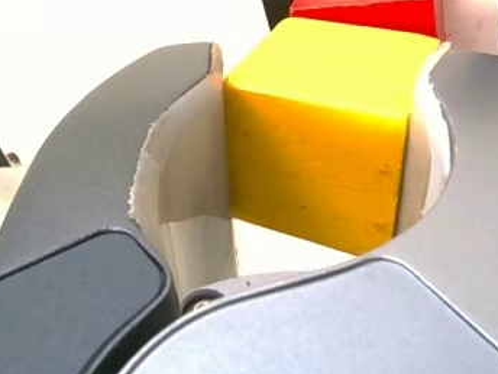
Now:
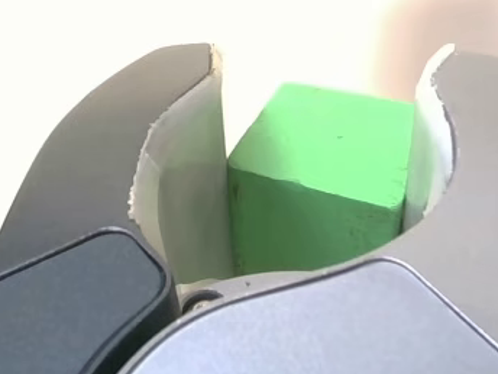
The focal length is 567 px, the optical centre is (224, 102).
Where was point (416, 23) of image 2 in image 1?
out of view
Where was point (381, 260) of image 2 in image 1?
on the gripper
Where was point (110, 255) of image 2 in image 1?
on the gripper
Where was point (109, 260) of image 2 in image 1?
on the gripper
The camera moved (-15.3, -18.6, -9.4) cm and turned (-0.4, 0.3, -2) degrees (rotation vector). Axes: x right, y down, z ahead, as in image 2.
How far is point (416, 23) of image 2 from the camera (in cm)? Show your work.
Match in image 1: out of view, so can't triangulate
Depth by eye ≈ 23.3 cm
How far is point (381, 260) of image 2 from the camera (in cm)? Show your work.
Match in image 1: it moves with the camera, so can't triangulate
Depth by eye ≈ 6.1 cm
